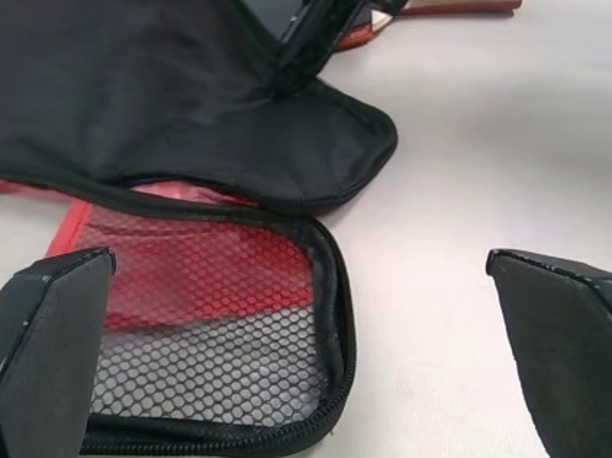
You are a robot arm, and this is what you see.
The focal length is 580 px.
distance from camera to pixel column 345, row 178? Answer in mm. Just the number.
273

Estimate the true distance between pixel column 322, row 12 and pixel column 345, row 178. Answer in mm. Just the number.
88

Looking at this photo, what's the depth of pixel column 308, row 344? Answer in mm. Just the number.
203

